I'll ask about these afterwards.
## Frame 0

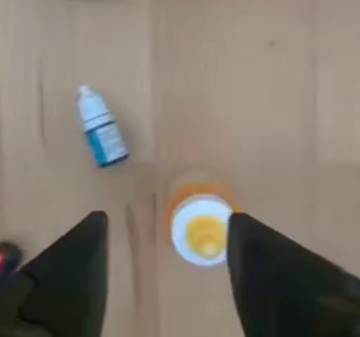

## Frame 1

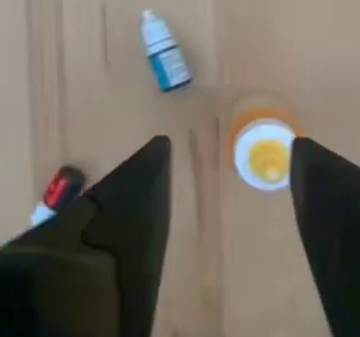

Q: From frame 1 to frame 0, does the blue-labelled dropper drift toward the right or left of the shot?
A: left
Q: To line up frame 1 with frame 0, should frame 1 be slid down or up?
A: down
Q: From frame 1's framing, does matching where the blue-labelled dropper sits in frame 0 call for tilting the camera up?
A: yes
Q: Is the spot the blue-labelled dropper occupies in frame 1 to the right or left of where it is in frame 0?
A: right
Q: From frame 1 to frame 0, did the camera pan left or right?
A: right
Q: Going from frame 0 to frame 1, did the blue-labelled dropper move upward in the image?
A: yes
